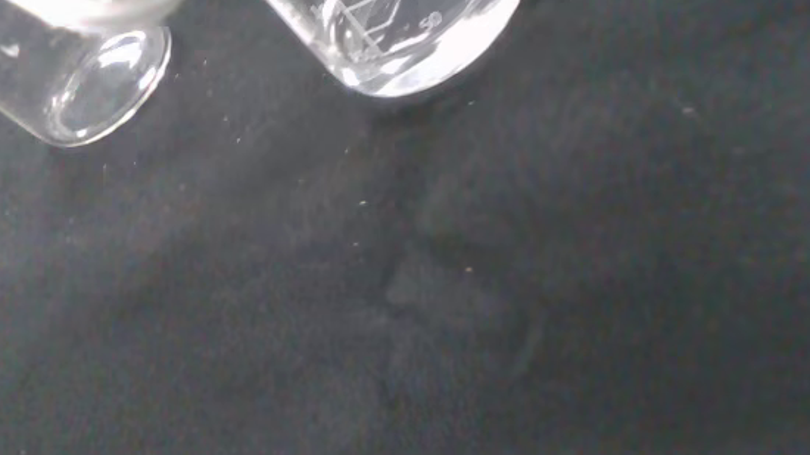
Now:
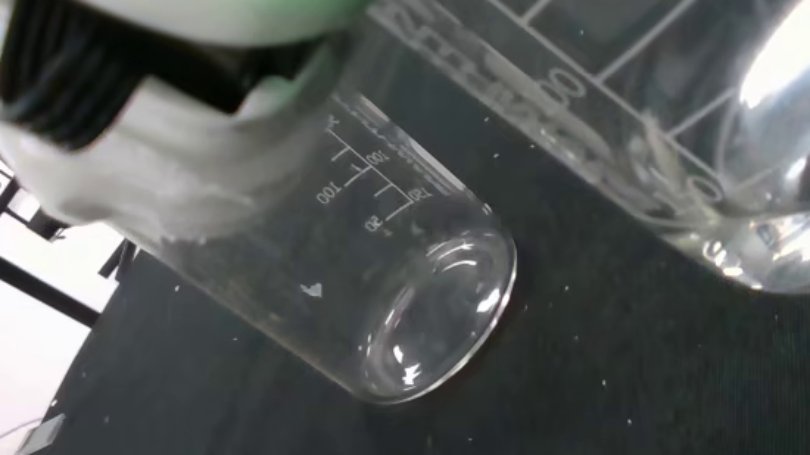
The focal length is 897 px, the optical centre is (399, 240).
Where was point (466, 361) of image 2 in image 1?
[129, 116]
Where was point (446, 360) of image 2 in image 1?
[116, 112]
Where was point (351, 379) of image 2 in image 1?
[38, 127]
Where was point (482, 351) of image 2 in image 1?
[143, 106]
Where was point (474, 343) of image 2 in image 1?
[138, 101]
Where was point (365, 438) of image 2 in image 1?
[52, 172]
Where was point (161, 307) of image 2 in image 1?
out of view
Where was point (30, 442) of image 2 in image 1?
out of view
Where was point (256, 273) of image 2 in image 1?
out of view
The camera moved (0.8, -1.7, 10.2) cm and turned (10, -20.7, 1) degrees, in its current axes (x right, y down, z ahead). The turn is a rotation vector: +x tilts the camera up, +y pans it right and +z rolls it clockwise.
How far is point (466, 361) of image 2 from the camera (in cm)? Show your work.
In image 1: (129, 116)
Lens distortion: small
Without the rotation = (129, 116) rotated by (-10, 20.7, -1) degrees = (462, 279)
Disparity in y = 279 - 361 = -82 px
Pixels from centre = 279 - 240 = 39 px
Depth = (focal length * move down - pixels from centre * move ahead) / disparity = (897 * (-1.7) - 39 * 10.2) / (-82) = (-1524.9 - 397.8) / (-82) = -1922.7 / (-82) = 23.4 cm
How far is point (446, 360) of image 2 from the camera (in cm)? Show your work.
In image 1: (116, 112)
Lens distortion: small
Without the rotation = (116, 112) rotated by (-10, 20.7, -1) degrees = (450, 275)
Disparity in y = 275 - 360 = -85 px
Pixels from centre = 275 - 240 = 35 px
Depth = (focal length * move down - pixels from centre * move ahead) / disparity = (897 * (-1.7) - 35 * 10.2) / (-85) = (-1524.9 - 357) / (-85) = -1881.9 / (-85) = 22.1 cm
